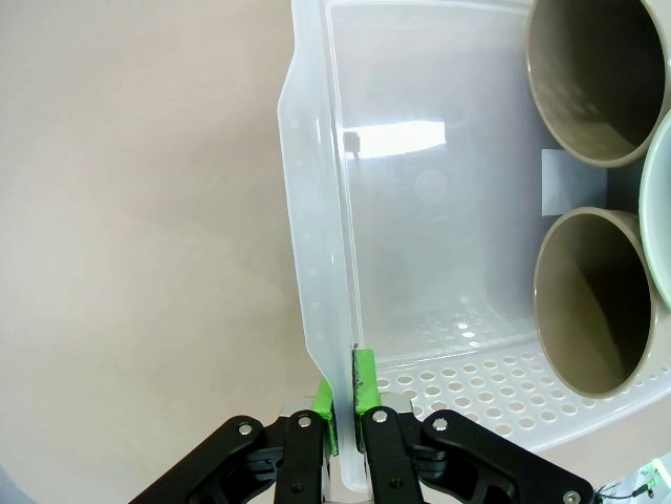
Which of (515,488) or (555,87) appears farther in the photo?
(555,87)

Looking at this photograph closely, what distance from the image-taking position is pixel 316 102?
0.106 metres

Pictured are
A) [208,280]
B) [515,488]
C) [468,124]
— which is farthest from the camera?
[208,280]

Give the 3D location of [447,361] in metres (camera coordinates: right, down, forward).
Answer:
(0.063, 0.059, 0.202)

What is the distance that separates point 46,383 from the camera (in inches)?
9.27

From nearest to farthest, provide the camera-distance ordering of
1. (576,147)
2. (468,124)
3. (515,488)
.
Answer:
(515,488) < (576,147) < (468,124)

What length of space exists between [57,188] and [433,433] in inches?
9.61

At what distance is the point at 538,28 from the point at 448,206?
101mm

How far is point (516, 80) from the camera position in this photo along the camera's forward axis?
6.59 inches

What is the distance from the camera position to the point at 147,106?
0.181 m

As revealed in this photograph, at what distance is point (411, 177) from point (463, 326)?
0.287 ft

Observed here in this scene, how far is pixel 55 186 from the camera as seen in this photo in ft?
0.633

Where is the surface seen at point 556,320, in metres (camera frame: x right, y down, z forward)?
(0.110, 0.032, 0.165)

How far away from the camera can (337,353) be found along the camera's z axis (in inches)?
4.59

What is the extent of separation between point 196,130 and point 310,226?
0.116 metres

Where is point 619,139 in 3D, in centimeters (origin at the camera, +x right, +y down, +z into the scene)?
(13.6, -5.7, 14.0)

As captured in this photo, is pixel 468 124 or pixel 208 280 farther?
pixel 208 280

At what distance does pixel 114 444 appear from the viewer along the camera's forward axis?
0.813 ft

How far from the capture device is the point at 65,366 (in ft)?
0.751

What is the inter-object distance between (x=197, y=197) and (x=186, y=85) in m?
0.062

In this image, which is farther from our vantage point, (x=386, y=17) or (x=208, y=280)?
(x=208, y=280)

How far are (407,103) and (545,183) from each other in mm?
87

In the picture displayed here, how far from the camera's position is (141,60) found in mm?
173
